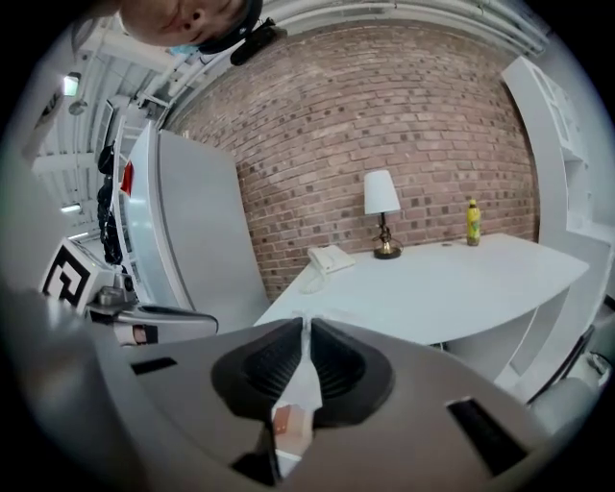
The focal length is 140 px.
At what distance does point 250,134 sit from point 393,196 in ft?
3.17

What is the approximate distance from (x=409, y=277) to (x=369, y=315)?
231 mm

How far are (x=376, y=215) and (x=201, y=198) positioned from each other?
0.88m

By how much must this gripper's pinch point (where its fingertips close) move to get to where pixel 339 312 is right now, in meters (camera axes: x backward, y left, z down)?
(-0.238, -0.078, 0.116)

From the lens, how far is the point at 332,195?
30.11 inches

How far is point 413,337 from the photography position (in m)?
0.21

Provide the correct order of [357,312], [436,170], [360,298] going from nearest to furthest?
[357,312] < [360,298] < [436,170]

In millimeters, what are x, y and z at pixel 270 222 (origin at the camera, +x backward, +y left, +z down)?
(-897, 265, -154)

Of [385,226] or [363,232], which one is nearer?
[385,226]

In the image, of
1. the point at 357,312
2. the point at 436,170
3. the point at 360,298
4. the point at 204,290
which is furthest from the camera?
the point at 436,170

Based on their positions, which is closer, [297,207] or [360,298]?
[360,298]

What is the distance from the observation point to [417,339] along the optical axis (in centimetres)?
20.7

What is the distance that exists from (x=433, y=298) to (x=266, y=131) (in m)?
1.16

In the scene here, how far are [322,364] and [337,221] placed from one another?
2.470ft

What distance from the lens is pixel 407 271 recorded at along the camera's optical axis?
1.524 ft

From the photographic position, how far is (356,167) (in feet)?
2.29

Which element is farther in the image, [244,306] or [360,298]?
[244,306]

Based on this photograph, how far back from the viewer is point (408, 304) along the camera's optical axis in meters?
0.31

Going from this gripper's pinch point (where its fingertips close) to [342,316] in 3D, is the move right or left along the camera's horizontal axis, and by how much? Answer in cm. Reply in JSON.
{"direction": "right", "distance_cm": 8.2}

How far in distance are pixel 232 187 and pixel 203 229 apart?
33.7cm

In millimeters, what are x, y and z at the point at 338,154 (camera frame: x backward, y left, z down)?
(-700, -146, -502)

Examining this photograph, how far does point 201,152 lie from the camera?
1.785 feet

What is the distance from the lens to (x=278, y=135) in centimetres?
74.7

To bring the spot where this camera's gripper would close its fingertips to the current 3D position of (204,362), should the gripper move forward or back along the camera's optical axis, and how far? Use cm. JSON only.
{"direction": "back", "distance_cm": 6.4}

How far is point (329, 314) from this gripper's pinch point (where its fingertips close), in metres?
0.27

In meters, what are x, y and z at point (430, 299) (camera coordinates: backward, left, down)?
(-0.297, -0.306, 0.136)

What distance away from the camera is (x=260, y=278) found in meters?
0.94
